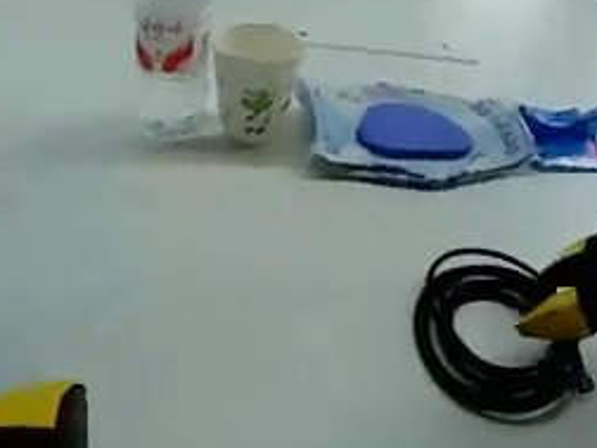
Query: how long the paper cup in real life
Result: 0.099 metres
Query: What does the paper cup measure across?
Result: 0.056 metres
Query: What depth would a depth sensor at the camera report for the small blue packet?
Result: 0.499 metres
Query: Which one's further back, the white table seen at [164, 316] or the paper cup?
Result: the paper cup
